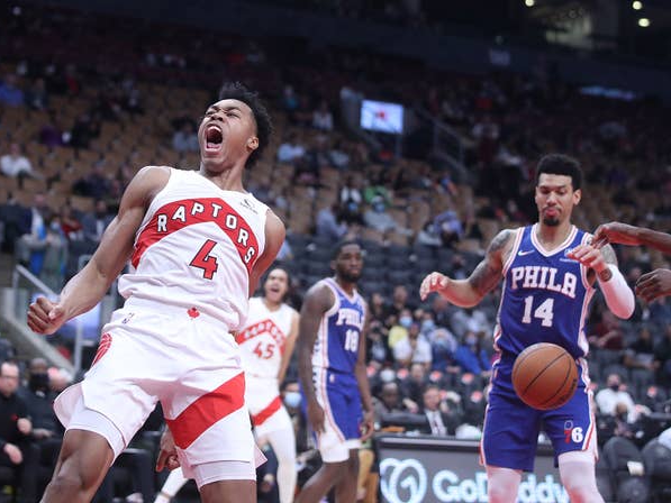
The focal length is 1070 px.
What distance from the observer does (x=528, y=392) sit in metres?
5.68

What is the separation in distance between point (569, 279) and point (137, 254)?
270 cm

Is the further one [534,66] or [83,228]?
[534,66]

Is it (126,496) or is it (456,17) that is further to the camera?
(456,17)

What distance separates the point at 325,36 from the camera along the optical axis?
2664 cm

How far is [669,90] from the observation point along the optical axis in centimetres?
3008

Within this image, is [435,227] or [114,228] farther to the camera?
[435,227]

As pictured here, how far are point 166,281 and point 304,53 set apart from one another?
74.5 feet

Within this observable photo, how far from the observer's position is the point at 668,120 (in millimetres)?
30769

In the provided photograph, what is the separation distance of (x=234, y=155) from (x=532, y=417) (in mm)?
2385

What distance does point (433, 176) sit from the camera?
77.1ft

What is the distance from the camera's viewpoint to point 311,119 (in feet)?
78.6

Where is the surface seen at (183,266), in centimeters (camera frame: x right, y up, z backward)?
(-60, -6, -425)

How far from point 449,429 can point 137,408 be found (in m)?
8.61

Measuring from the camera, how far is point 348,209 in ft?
63.9

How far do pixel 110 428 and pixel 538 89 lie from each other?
26.2 metres

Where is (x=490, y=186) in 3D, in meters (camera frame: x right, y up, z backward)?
(3.52, 1.47, -24.40)

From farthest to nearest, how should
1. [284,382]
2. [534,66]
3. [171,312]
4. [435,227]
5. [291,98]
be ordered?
[534,66] > [291,98] > [435,227] > [284,382] > [171,312]

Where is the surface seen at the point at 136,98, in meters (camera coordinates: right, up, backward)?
(-4.05, 3.13, -21.83)

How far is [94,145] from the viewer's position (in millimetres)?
19455

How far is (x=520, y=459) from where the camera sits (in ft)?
19.3

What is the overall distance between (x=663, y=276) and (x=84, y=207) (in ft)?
42.6

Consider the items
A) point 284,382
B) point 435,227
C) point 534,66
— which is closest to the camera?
point 284,382
